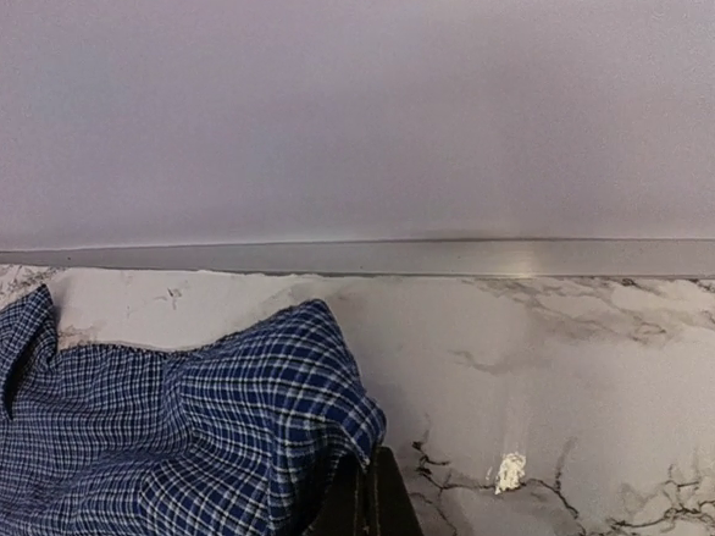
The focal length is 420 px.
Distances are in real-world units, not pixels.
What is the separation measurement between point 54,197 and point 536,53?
34.9cm

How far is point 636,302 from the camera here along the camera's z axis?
0.141 meters

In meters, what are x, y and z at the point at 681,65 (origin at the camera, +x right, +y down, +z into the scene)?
(0.103, -0.063, 0.094)

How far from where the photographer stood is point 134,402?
7.37 inches

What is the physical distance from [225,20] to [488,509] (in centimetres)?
19.4

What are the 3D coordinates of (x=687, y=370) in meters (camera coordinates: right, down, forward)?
(0.121, 0.038, 0.119)

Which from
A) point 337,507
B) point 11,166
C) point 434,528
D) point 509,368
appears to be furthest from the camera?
point 11,166

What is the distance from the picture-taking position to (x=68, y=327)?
0.862 ft

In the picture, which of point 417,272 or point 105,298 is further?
point 105,298

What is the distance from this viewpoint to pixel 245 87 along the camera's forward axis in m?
0.154

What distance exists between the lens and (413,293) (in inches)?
7.11

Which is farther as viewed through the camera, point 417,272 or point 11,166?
point 11,166

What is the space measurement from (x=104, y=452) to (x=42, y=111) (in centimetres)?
19.9

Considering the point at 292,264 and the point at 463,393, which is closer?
the point at 463,393

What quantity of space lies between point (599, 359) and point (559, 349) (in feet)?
0.053

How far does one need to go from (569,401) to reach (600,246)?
0.069m

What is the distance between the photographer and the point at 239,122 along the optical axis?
172mm

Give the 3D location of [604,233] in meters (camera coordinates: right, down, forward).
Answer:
(0.108, -0.014, 0.162)

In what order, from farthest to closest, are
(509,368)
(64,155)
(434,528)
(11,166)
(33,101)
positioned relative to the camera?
(11,166) > (64,155) > (33,101) > (509,368) > (434,528)

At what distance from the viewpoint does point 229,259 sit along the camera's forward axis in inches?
9.39

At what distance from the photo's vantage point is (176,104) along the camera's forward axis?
16.9 cm

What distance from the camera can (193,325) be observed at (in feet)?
0.711

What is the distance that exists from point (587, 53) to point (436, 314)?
0.376 ft
